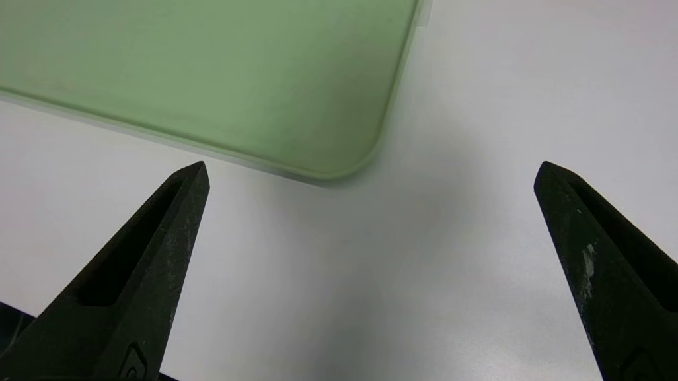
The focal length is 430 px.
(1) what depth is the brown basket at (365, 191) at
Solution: Not in this picture
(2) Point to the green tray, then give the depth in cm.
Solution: (170, 39), 30.1 cm
